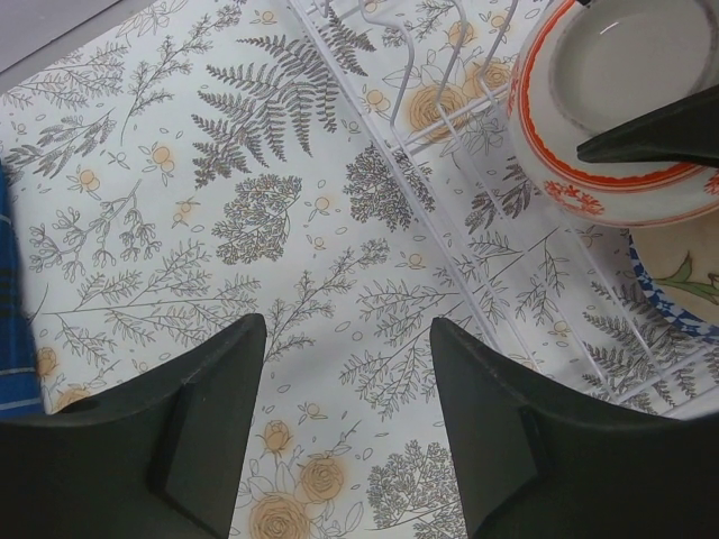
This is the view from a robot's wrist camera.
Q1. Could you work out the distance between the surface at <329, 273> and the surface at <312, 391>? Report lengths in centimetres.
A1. 7.7

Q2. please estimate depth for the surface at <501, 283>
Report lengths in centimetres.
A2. 28.0

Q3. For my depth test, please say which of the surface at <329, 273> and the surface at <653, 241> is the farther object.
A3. surface at <329, 273>

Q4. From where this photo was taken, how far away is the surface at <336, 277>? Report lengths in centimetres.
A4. 29.0

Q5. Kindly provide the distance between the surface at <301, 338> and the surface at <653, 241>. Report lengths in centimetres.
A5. 20.6

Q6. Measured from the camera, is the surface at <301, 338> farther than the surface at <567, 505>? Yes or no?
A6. yes

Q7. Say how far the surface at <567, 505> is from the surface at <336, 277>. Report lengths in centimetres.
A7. 23.4

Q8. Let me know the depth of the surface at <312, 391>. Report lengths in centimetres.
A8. 28.5

